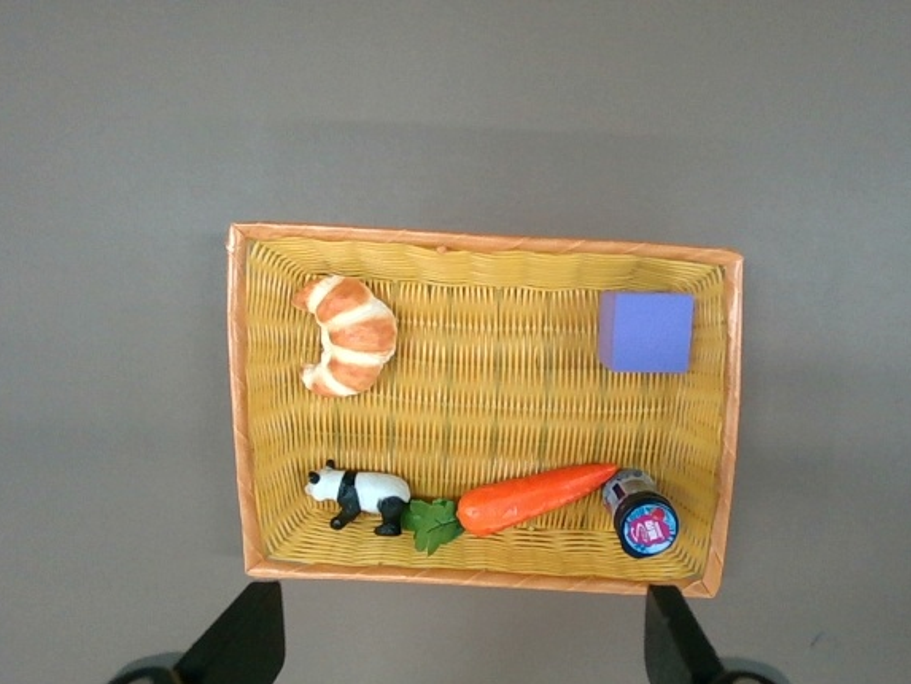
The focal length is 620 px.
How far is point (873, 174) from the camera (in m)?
0.522
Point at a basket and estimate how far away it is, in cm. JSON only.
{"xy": [495, 390], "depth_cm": 54.1}
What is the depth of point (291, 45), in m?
0.501
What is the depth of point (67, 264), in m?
0.526
